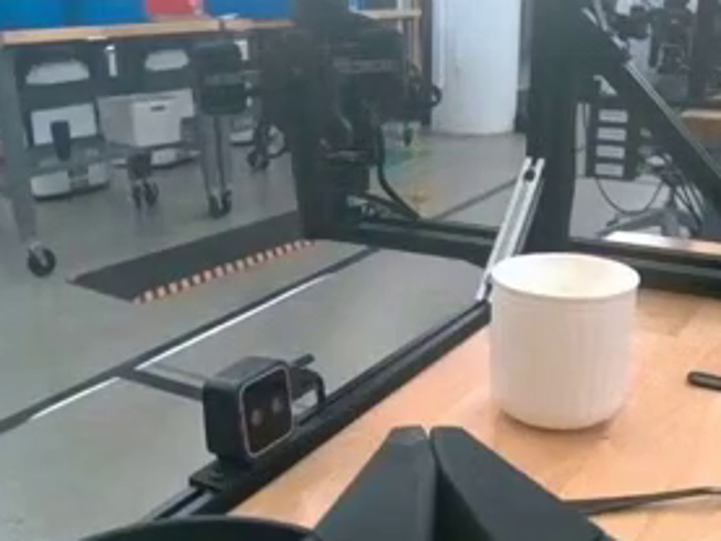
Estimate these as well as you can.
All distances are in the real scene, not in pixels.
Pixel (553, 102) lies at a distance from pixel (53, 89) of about 3.42 m.
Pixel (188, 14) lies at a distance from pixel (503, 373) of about 3.34 m.
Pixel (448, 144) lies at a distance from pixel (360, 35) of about 4.25 m.
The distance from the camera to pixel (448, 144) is 5.12 m.
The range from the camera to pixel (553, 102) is 0.78 m.
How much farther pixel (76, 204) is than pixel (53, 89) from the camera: 0.70 m.
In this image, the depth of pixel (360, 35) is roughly 0.93 m.
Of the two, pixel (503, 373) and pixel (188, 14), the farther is pixel (188, 14).
